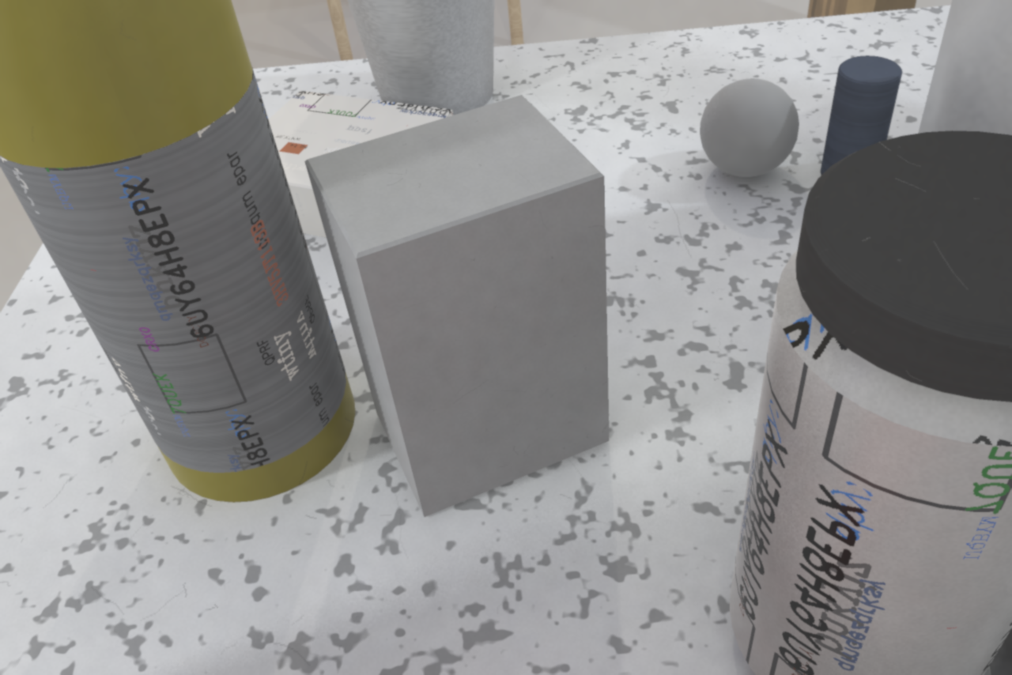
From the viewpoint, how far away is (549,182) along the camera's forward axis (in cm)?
21.1

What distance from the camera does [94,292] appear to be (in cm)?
22.0

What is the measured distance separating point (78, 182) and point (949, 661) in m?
0.209

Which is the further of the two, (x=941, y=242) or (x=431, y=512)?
(x=431, y=512)

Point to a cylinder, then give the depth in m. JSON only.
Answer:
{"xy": [861, 106], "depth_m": 0.339}

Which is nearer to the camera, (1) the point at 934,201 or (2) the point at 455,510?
(1) the point at 934,201

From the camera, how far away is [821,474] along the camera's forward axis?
6.13 inches

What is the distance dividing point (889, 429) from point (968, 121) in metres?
0.186

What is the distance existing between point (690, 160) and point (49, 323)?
0.274 m

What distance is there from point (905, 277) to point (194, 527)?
218 mm

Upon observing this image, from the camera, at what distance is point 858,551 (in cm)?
16.0

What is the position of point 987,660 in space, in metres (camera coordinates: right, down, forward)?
(0.101, 0.068, 0.186)

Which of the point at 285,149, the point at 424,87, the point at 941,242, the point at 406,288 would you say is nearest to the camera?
the point at 941,242

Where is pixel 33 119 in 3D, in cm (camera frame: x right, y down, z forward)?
(-9.9, -4.5, 18.5)

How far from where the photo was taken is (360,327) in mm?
245

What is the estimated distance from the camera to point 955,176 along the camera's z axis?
14.7 centimetres

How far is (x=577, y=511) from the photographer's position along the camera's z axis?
262 mm

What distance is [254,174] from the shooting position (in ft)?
0.717
